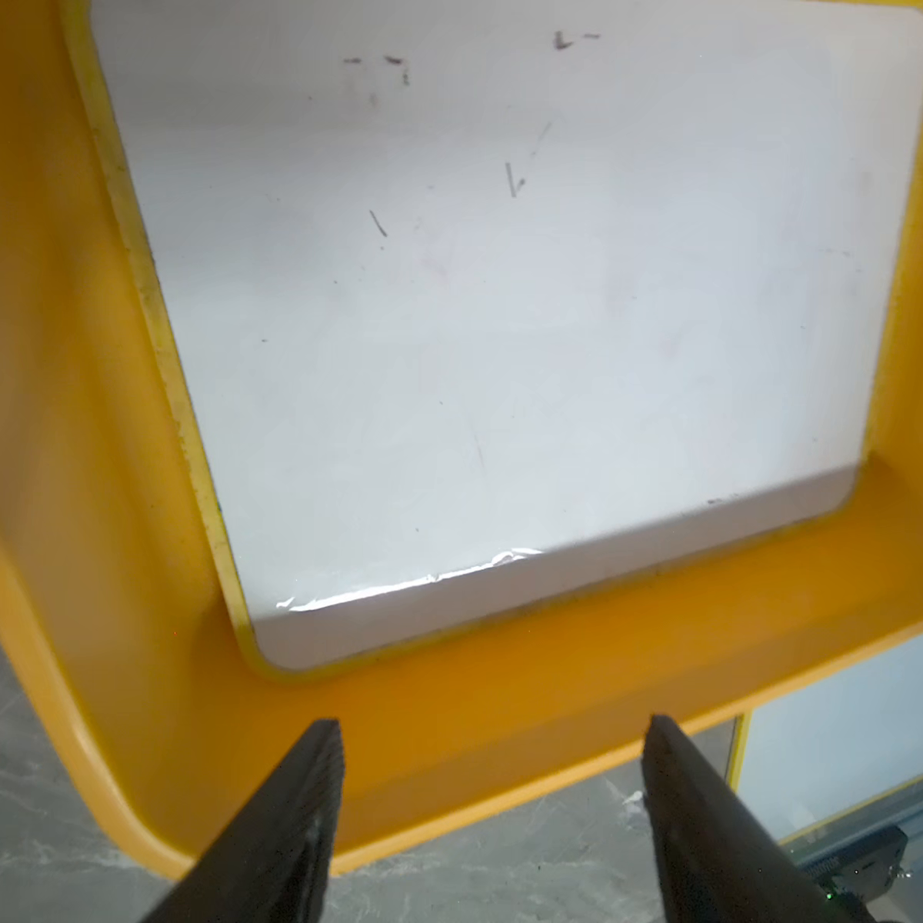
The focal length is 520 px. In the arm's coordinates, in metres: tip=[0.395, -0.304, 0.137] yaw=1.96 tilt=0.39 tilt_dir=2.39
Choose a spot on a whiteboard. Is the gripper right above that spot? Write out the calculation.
Whiteboard: pixel (523, 238)
Going straight down, the gripper lands at: (394, 512)
Offset right in the image ≈ 0.047 m
Offset up in the image ≈ 0.089 m
Image right, in the arm's axes = (cos(yaw), sin(yaw)) = (cos(1.96), sin(1.96)) = (-0.379, 0.925)
Image up, in the arm's axes = (-sin(yaw), cos(yaw)) = (-0.925, -0.379)
Move = offset right · image right + offset up · image up = 0.047 · (-0.379, 0.925) + 0.089 · (-0.925, -0.379) = (-0.100, 0.010) m
New position = tip + move = (0.395, -0.304) + (-0.100, 0.010) = (0.295, -0.294) m
Length of the move = √((-0.100)² + 0.010²) = 0.100 m
Lined up (within 0.02 m)? 0.100 ≥ 0.02, so no
